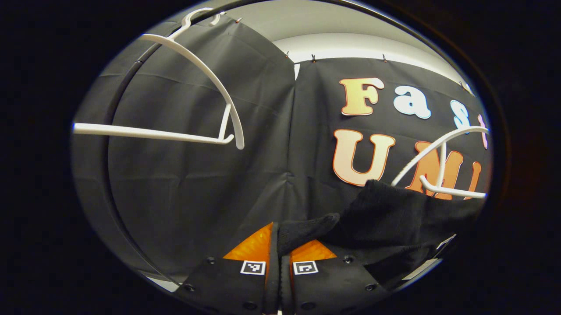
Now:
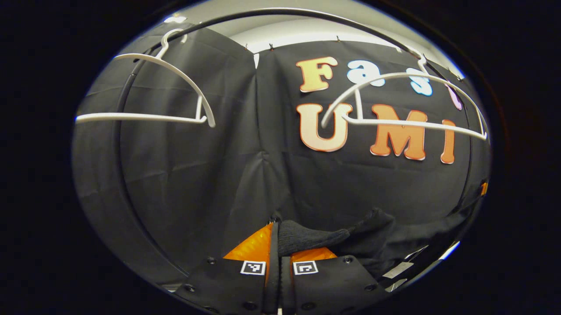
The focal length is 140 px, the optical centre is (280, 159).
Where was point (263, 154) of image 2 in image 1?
[288, 176]
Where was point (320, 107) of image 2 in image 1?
[360, 136]
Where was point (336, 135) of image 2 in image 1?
[372, 170]
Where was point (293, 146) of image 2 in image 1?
[322, 173]
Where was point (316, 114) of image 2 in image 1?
[354, 143]
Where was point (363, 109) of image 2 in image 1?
[406, 144]
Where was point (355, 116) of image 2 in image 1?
[396, 152]
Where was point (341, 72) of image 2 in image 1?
[387, 97]
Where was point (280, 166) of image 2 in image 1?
[303, 190]
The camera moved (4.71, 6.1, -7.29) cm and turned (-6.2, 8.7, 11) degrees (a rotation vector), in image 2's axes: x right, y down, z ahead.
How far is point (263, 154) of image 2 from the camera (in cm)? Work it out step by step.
Same point in image 1: (288, 176)
Lens distortion: small
Corrected for the turn = (288, 176) rotated by (6.2, -8.7, -11) degrees = (268, 161)
Shift in y = 161 - 154 = 7 px, too small to triangulate
Depth ≈ 102.9 cm
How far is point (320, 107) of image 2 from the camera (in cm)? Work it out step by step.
Same point in image 1: (360, 136)
Lens distortion: too large to triangulate
Depth ≈ 78.2 cm
